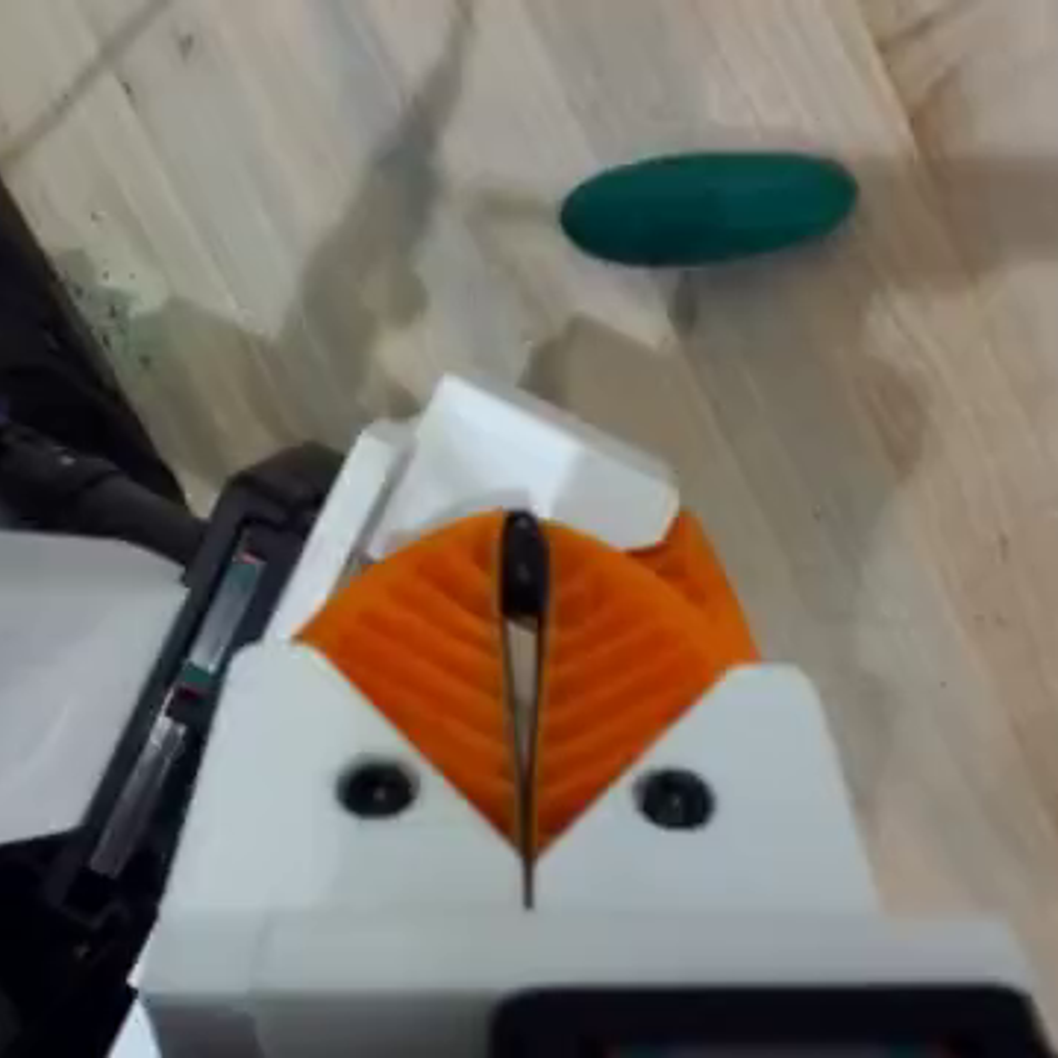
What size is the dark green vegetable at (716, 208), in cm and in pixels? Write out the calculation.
Actual size ≈ 9.2 cm
Edges: (559, 213), (853, 205)
Size in pixels = √((853 - 559)² + (213 - 205)²) = 294 px
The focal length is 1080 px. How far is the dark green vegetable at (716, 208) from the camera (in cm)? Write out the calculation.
Depth = focal length × actual size / size in pixels = 1080 × 9.2 / 294 = 33.8 cm
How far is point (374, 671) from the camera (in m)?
0.138
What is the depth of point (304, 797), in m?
0.115
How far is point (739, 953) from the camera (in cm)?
9.5
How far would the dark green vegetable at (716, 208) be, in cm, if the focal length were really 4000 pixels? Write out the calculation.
Depth = focal length × actual size / size in pixels = 4000 × 9.2 / 294 = 125.2 cm
